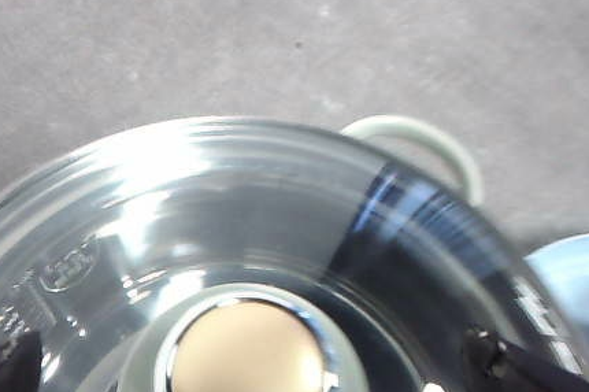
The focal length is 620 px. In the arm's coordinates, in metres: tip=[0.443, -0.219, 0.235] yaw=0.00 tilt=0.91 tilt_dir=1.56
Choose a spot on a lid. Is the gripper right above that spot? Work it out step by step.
Lid: pixel (251, 294)
Going straight down, the gripper lands at: (252, 383)
Error right in the picture ≈ 0.000 m
Error up in the picture ≈ 0.024 m
Picture right, in the arm's axes = (cos(yaw), sin(yaw)) = (cos(0.00), sin(0.00)) = (1.000, 0.000)
Picture up, in the arm's axes = (-sin(yaw), cos(yaw)) = (0.000, 1.000)
Move = error right × picture right + error up × picture up = 0.000 × (1.000, 0.000) + 0.024 × (0.000, 1.000) = (0.000, 0.024) m
New position = tip + move = (0.443, -0.219) + (0.000, 0.024) = (0.443, -0.195) m
Distance to move = √(0.000² + 0.024²) = 0.024 m
Lined up (within 0.02 m)? 0.024 ≥ 0.02, so no
